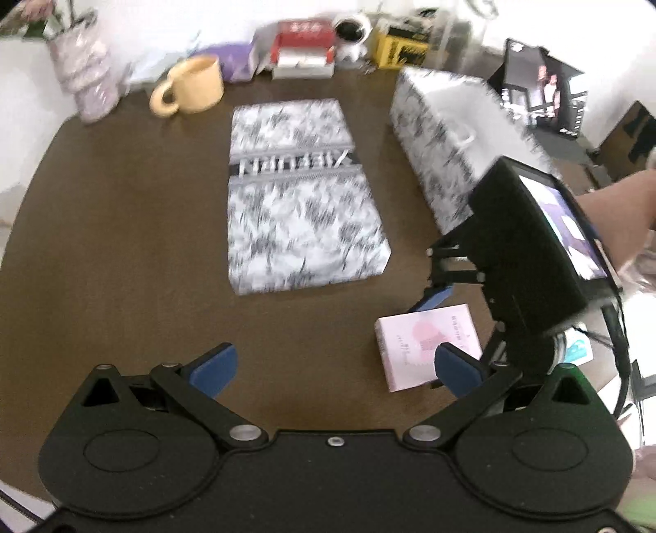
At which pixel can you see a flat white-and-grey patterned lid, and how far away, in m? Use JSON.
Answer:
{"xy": [299, 192], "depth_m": 0.315}

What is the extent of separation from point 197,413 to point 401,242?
305mm

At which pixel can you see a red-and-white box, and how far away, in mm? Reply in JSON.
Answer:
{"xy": [303, 49], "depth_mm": 452}

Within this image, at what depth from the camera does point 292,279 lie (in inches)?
11.51

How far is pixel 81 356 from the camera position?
241 millimetres

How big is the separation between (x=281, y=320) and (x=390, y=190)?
8.30 inches

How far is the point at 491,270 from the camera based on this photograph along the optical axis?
14.1 centimetres

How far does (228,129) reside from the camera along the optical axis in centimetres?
41.2

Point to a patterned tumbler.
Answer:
(85,78)

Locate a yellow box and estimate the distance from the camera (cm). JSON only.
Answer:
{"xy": [399, 47], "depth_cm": 50.0}

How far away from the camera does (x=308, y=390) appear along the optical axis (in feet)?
0.856

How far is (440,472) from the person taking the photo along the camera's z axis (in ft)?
0.152

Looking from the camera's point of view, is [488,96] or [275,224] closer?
[275,224]

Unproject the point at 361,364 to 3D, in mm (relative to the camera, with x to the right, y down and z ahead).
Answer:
(22, 88, 276)

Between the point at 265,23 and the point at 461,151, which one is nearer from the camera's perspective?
the point at 461,151

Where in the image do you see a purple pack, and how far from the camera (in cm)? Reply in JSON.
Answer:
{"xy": [235, 61], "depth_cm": 43.9}

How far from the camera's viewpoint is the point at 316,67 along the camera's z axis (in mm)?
478

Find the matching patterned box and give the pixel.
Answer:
(455, 135)

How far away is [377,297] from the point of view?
1.013 ft

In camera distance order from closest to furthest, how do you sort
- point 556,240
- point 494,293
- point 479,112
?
point 556,240
point 494,293
point 479,112

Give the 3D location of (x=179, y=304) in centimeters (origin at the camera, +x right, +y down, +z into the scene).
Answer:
(-16.3, 3.6, 28.5)

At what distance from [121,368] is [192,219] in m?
0.190

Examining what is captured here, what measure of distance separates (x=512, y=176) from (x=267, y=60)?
546mm
